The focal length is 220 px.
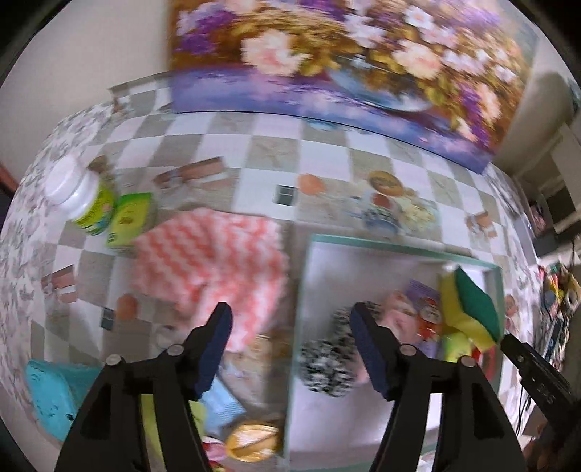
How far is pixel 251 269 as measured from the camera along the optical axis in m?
0.175

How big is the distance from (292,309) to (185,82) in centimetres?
34.8

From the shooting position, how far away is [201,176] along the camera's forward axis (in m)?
0.243

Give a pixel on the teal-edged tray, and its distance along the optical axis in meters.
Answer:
[400,249], 0.212 meters

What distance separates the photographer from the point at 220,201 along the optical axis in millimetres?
234

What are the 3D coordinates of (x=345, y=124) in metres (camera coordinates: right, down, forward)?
(0.087, -0.192, 0.297)

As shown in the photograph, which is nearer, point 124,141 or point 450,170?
point 124,141

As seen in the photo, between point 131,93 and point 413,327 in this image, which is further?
point 131,93

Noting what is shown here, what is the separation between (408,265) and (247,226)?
0.592 feet

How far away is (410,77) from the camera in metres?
0.214

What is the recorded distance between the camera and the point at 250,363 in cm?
18.4

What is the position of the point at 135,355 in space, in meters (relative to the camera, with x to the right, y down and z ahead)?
(-0.158, 0.108, 0.168)

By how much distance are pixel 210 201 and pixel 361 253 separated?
172mm

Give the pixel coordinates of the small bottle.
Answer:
(81, 199)

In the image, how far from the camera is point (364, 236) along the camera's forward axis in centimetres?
23.8

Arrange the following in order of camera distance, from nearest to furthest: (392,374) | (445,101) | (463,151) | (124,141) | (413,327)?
(392,374) → (413,327) → (445,101) → (124,141) → (463,151)

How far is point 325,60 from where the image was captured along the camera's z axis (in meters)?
0.217

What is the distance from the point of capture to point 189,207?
228mm

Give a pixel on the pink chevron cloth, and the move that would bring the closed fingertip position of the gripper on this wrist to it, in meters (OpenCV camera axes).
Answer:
(211, 264), offset (-0.068, -0.021, 0.057)

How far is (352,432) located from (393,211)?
0.258 meters
